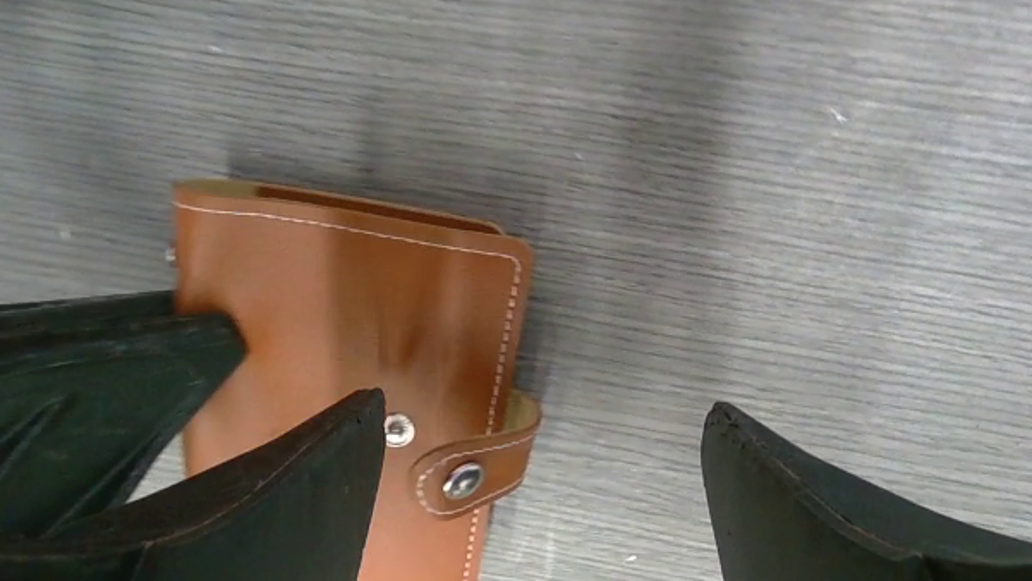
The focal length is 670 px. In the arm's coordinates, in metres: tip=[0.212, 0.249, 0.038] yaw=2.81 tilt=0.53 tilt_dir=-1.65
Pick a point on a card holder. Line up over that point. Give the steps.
Card holder: at (349, 293)
Spot straight below the gripper: (555, 371)
Gap right in the image ~ -0.044 m
Gap up in the image ~ 0.025 m
Image right, in the arm's axes = (cos(yaw), sin(yaw)) = (cos(2.81), sin(2.81)) = (-0.946, 0.326)
Image up, in the arm's axes = (-sin(yaw), cos(yaw)) = (-0.326, -0.946)
Move = gap right * image right + gap up * image up = -0.044 * (-0.946, 0.326) + 0.025 * (-0.326, -0.946) = (0.033, -0.038) m
Goal = tip + move = (0.212, 0.249) + (0.033, -0.038) = (0.245, 0.211) m
Length of the move = sqrt(0.033**2 + (-0.038)**2) = 0.050 m
Lined up before moving (within 0.02 m)? 0.050 >= 0.02, so no
